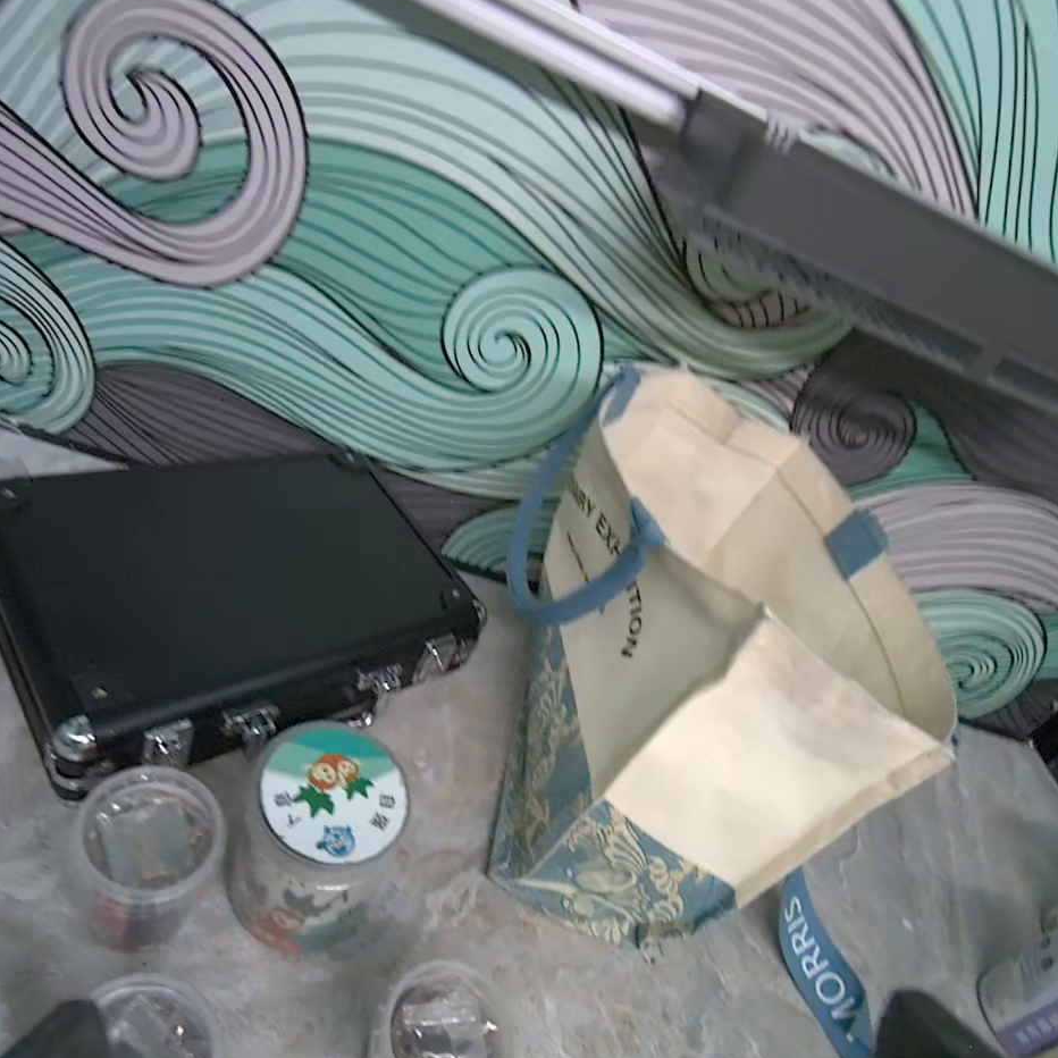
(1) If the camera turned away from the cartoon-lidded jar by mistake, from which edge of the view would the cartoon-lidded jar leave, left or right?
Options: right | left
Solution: left
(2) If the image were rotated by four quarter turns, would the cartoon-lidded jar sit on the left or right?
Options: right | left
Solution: left
